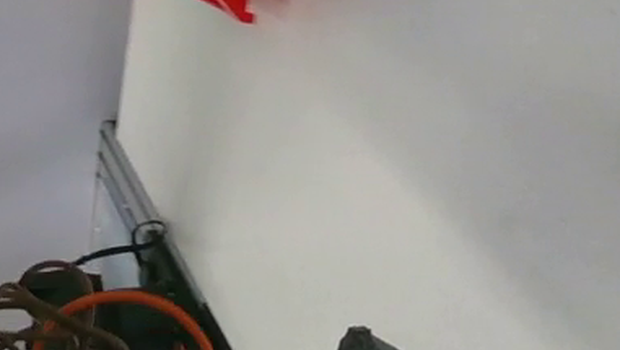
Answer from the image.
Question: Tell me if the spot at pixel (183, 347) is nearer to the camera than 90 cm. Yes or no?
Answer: Yes.

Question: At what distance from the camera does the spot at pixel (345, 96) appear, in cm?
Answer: 40.0

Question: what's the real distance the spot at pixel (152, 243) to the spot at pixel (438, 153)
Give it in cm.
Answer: 38.5

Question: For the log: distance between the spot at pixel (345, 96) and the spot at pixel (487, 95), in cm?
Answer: 10.1

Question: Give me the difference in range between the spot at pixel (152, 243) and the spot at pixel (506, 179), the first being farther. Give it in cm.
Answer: 35.1

